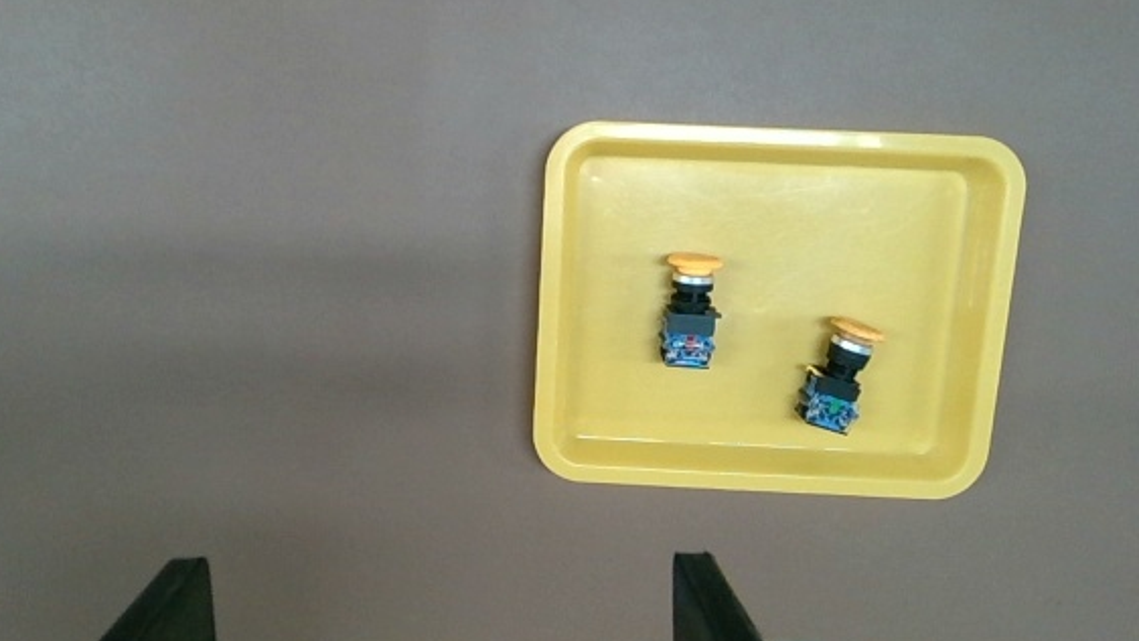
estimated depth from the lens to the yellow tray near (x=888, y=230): 57.5cm
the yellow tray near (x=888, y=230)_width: 33.6cm
